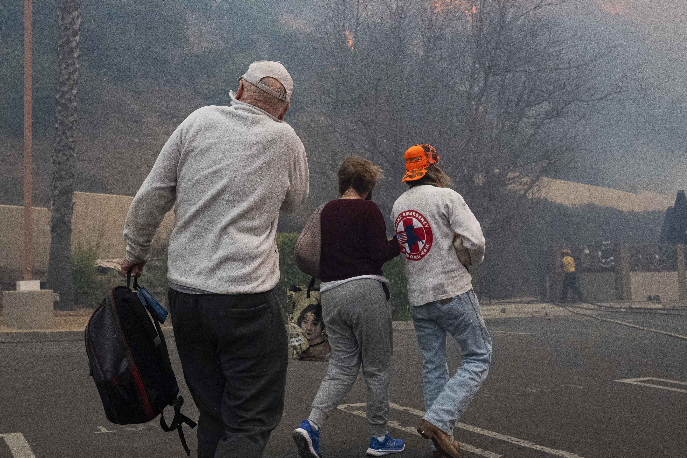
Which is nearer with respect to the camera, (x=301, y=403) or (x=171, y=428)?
(x=171, y=428)

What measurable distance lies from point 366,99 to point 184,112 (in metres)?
21.5

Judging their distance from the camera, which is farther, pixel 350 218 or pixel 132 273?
pixel 350 218

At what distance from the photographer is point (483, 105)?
2223cm

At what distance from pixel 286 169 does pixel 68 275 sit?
47.8 ft

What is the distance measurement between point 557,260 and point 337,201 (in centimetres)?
2410

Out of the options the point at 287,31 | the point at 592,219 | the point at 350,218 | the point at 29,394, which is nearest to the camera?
the point at 350,218

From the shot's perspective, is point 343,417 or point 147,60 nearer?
point 343,417

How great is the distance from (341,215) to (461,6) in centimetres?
1959

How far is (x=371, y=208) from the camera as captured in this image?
4.51 metres

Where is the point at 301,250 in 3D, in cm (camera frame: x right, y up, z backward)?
(-24, -12, -452)

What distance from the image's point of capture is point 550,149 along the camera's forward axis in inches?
853

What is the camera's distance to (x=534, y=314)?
752 inches

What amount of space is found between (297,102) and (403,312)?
27.0m

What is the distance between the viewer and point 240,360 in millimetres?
2917

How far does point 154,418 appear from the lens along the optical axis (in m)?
3.57

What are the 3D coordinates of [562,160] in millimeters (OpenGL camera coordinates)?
(6321, 1982, -22395)

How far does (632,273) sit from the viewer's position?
26.7 metres

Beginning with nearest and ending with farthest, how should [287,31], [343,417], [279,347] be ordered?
1. [279,347]
2. [343,417]
3. [287,31]

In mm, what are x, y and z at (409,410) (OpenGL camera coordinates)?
(529, -1455, -6240)

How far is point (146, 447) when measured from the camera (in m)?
5.06

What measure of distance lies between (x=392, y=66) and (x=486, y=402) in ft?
54.8

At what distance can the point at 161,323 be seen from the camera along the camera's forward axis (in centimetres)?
292
